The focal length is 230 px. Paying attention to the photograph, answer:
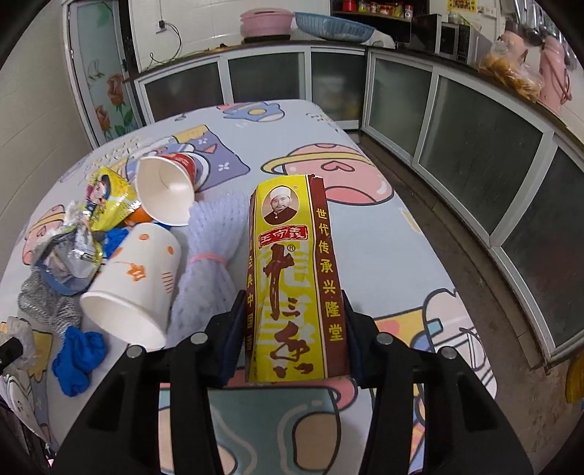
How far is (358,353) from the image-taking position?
7.5 centimetres

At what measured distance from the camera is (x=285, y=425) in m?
0.109

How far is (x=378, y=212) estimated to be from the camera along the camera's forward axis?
0.780 feet

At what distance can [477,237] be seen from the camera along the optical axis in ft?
2.458

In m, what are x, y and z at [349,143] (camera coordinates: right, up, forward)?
(0.100, 0.165, 0.361)

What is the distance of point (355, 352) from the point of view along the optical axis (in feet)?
0.256

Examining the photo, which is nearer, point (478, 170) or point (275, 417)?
point (275, 417)

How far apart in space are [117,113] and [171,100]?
1.265 meters

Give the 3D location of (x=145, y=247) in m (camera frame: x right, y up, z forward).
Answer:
(-0.108, -0.008, 0.142)

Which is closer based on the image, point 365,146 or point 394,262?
point 394,262

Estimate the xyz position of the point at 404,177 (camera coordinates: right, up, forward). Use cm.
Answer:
(66.1, 35.5, 118.1)

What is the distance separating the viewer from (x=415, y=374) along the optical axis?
6.2cm

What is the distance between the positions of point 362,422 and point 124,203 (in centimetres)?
31.7

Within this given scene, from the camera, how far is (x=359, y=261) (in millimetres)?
196

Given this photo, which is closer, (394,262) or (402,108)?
(394,262)

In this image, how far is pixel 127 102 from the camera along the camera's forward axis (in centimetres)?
157.5

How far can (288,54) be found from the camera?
96.3 centimetres

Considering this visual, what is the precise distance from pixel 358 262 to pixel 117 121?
2.533 metres

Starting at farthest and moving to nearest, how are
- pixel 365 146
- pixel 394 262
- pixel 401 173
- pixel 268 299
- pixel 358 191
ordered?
pixel 365 146
pixel 401 173
pixel 358 191
pixel 394 262
pixel 268 299

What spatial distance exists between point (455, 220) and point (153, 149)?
1186 mm

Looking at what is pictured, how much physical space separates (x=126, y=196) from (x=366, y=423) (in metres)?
0.324

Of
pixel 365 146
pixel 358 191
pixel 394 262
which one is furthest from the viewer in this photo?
pixel 365 146

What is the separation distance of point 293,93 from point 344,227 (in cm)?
126.9
